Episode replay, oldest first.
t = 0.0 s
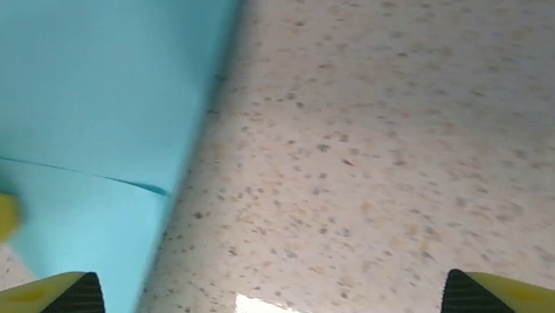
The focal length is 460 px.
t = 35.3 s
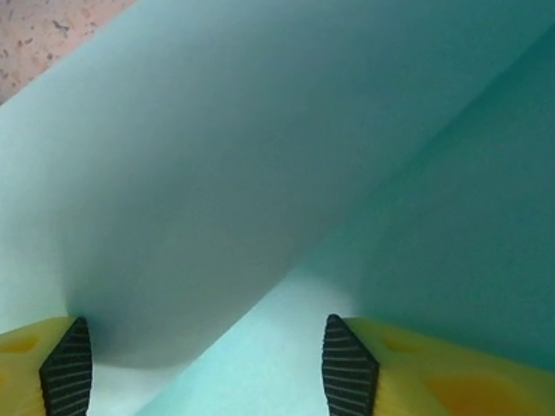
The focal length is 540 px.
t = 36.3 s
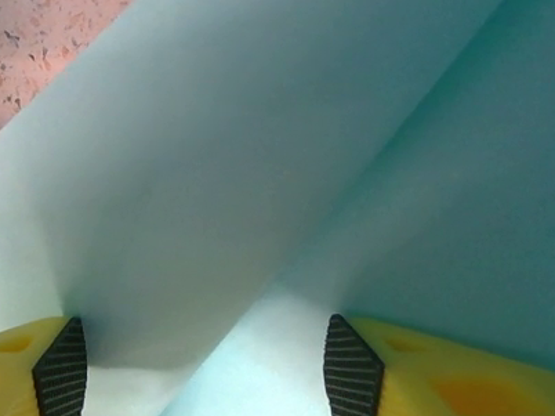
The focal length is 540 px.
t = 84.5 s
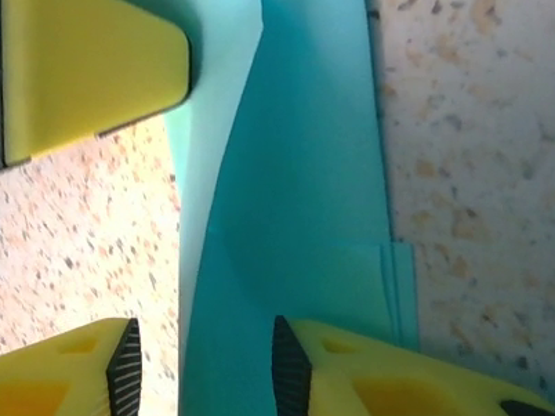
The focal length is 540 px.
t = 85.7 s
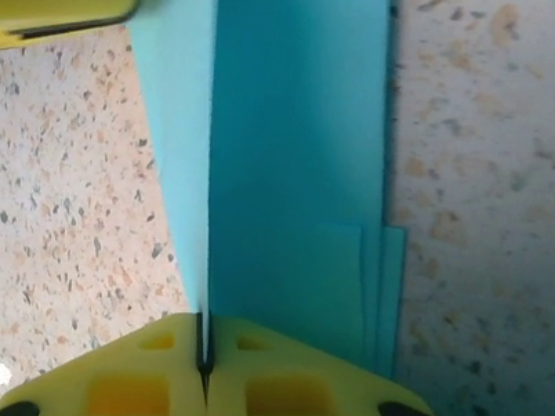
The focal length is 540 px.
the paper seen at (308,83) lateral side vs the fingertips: Right.
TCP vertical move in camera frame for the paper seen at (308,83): Up.
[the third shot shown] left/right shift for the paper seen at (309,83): Right: 1.3 cm.
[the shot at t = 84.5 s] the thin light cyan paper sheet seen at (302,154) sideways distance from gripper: Right: 1.7 cm.
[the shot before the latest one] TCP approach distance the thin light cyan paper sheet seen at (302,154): 1.7 cm.
